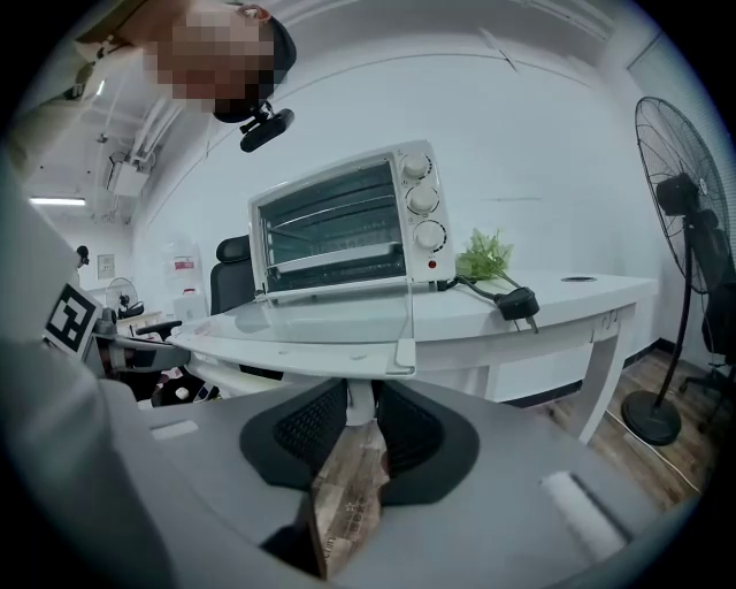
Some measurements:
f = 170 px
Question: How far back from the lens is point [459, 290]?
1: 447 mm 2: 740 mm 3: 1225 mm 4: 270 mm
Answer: 4

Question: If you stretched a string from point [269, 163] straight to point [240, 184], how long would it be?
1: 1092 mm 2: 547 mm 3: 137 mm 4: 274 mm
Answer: 4

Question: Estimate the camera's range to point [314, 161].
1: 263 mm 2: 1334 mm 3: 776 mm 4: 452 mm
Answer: 3

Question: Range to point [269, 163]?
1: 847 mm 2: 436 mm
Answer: 1

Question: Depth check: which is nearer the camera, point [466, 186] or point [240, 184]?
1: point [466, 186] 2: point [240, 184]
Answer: 1

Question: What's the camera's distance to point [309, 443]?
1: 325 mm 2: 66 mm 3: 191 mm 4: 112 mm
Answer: 2

